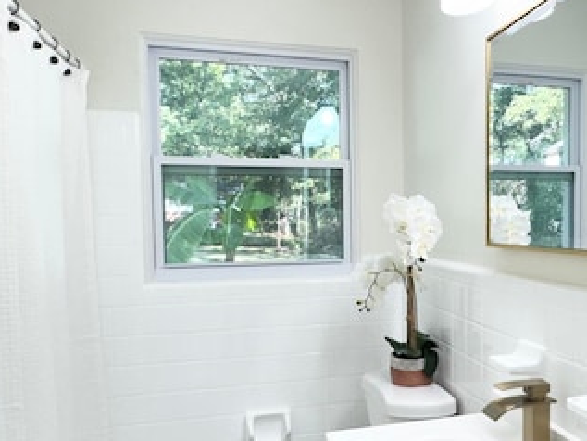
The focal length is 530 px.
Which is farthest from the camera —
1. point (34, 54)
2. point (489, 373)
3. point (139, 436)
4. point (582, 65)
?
point (139, 436)

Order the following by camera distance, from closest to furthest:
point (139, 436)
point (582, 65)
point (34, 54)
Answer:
1. point (582, 65)
2. point (34, 54)
3. point (139, 436)

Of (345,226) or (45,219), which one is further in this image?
(345,226)

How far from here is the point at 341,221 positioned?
90.5 inches

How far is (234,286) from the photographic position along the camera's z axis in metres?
2.15

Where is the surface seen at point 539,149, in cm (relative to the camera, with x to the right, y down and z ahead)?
(59, -17, 118)

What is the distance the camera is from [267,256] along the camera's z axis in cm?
229

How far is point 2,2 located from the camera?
1.36 metres

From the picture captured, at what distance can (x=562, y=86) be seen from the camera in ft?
3.63

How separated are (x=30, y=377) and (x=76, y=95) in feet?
3.12

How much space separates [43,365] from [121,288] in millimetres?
641

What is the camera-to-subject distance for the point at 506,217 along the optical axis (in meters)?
1.34

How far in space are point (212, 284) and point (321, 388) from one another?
0.61 metres

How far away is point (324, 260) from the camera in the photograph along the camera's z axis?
7.51 feet

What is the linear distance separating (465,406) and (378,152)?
1107 millimetres

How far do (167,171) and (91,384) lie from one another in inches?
33.3

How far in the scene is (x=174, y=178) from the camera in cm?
227

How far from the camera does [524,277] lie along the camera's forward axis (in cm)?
127

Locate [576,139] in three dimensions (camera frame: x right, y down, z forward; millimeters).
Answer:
(609, -174, 1045)

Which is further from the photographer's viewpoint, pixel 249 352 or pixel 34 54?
pixel 249 352

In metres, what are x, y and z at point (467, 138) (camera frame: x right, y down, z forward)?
(0.56, -0.26, 1.60)

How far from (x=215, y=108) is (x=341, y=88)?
21.0 inches
